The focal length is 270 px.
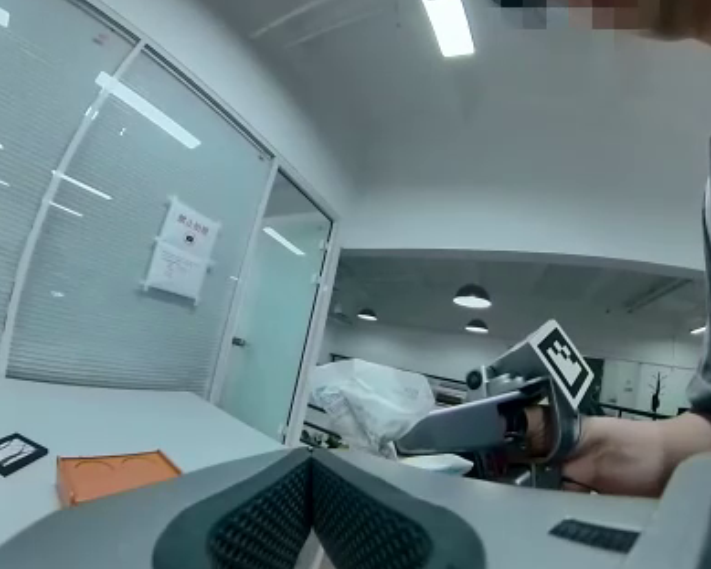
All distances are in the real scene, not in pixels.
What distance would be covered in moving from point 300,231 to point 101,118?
5.293 feet

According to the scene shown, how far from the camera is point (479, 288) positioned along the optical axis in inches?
140.64

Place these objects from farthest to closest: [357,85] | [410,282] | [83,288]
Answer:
[410,282]
[357,85]
[83,288]

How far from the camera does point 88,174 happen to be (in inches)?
31.75

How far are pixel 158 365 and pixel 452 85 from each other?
10.265ft

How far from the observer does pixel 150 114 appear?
102.1cm

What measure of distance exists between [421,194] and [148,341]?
240.6 cm

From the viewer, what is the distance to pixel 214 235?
142.1cm

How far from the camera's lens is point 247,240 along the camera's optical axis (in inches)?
65.34

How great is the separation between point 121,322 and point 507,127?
3.366m

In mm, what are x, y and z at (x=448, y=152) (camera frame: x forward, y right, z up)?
(2560, 924, 1279)

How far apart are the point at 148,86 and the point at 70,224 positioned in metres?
0.788

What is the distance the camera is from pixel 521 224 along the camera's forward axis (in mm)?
2077

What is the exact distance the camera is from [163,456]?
47.1 centimetres

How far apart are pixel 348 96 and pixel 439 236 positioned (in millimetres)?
1665

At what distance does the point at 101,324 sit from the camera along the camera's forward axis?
0.892 m

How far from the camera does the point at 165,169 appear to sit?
1.132 meters

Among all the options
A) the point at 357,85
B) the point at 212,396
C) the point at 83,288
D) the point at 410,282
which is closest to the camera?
the point at 83,288

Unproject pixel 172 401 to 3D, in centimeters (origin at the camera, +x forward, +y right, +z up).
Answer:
(101.8, -82.3, -53.2)

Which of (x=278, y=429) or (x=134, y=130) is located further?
(x=278, y=429)

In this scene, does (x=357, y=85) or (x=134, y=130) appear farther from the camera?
(x=357, y=85)

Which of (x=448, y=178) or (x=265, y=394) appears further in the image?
(x=448, y=178)

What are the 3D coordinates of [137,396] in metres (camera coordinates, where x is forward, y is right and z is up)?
(0.921, -0.941, -0.485)
